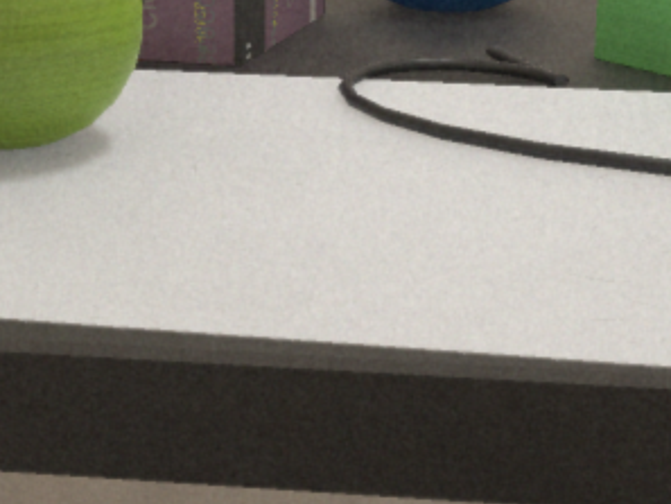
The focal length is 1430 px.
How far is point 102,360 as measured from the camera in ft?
0.93

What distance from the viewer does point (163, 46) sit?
546 mm

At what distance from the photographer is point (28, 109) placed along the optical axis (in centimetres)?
39.2

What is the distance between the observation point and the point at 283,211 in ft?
1.21

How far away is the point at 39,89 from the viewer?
0.39 m
